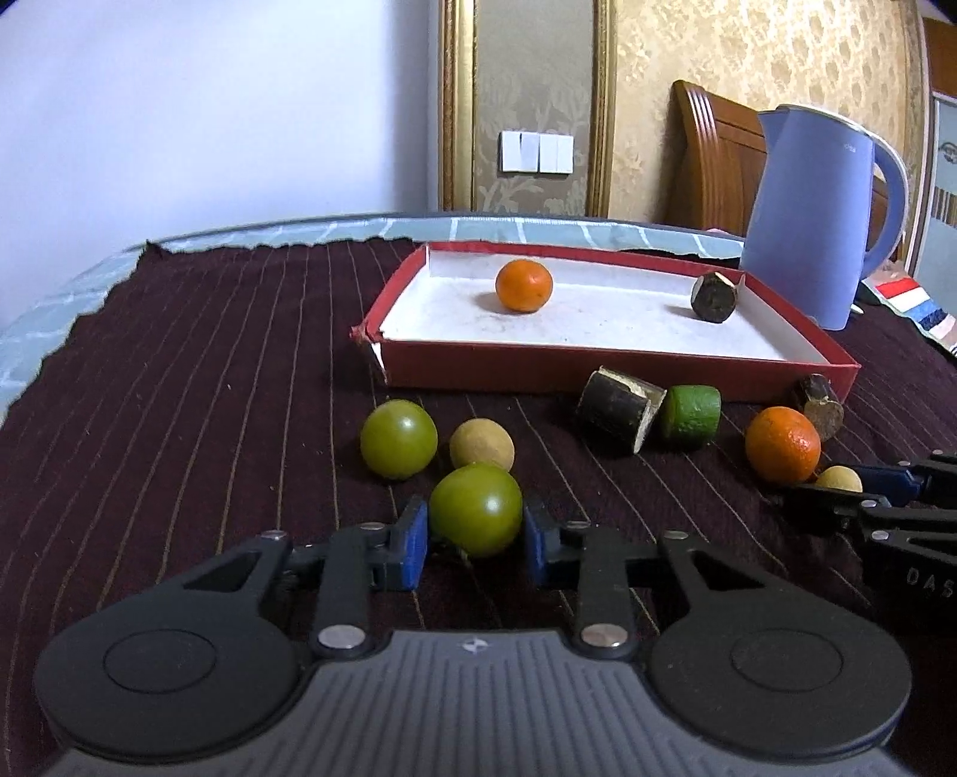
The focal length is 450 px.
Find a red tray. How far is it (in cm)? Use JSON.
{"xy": [596, 359], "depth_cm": 22.2}
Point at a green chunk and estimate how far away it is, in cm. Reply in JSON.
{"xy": [692, 416], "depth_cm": 19.8}
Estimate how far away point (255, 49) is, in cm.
63.5
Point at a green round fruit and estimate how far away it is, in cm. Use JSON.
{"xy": [476, 508], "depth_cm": 13.5}
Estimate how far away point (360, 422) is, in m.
0.23
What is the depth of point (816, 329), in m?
0.27
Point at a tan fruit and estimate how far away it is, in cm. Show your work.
Pixel: (482, 446)
Endpoints: (448, 442), (514, 445)
Span in the image = sqrt((514 - 448)^2 + (445 - 442)^2) = 66 px
Real span: about 2.8 cm
Distance from the camera = focal length * real span / span in the image = 450 * 2.8 / 66 = 19.1 cm
